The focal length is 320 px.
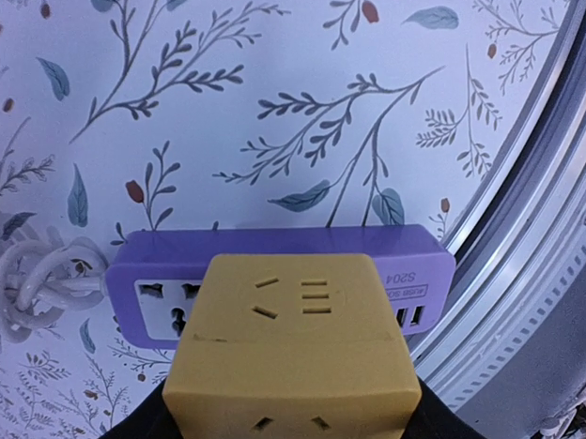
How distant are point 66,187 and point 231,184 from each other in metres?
0.084

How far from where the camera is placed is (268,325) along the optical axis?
0.256ft

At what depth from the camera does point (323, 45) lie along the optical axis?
0.121 m

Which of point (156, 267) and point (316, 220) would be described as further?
point (316, 220)

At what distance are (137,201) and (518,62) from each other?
0.211 m

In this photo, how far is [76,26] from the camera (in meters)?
0.101

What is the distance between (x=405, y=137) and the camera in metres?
0.141

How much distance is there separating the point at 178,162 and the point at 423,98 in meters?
0.116

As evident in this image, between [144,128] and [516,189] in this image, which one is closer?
[144,128]

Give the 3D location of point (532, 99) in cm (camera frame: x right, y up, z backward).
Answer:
(14.0, 6.9, -14.1)

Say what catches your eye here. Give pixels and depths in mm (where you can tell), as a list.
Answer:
- purple plastic power strip [275, 245]: 139 mm
- coiled white cord [36, 284]
- yellow cube-shaped plastic plug [294, 355]: 69 mm

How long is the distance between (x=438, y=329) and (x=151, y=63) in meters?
0.227

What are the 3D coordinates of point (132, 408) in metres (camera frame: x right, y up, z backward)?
(-0.123, -0.147, -0.197)

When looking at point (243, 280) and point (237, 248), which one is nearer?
point (243, 280)

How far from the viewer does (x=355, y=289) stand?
0.302ft

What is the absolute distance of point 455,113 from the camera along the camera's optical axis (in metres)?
0.139

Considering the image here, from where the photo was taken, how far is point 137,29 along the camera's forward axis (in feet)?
0.351

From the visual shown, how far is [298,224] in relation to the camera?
152 millimetres
